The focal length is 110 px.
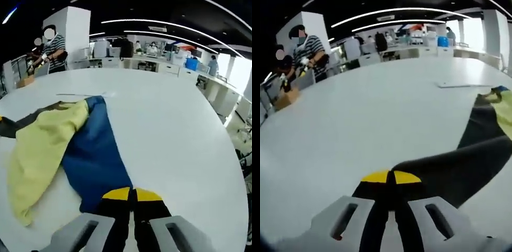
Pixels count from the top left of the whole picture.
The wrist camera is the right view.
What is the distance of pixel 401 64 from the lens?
25.55 inches

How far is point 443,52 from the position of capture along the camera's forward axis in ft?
5.395

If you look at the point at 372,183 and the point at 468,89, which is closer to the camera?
the point at 372,183

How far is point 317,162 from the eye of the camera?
202mm

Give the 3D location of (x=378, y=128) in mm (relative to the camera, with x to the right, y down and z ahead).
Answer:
(-15, 5, 241)

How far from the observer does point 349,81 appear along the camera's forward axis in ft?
1.881

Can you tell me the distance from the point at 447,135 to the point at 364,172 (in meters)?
0.164

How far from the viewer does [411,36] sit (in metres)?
3.975

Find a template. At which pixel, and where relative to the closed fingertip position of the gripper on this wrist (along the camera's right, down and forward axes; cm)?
(464, 84), offset (29.1, -20.0, 19.2)

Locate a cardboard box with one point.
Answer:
(283, 95)

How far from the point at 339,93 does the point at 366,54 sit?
176.8 centimetres

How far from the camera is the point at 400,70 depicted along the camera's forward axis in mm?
541

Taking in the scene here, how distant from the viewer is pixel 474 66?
1.634 feet

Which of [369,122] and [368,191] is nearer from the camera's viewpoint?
[368,191]

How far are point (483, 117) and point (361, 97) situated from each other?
377 mm

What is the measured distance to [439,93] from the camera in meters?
0.299

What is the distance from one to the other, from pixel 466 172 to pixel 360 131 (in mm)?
221

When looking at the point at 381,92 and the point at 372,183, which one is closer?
the point at 372,183

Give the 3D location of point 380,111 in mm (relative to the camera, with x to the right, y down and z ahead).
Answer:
(-16, -37, 287)
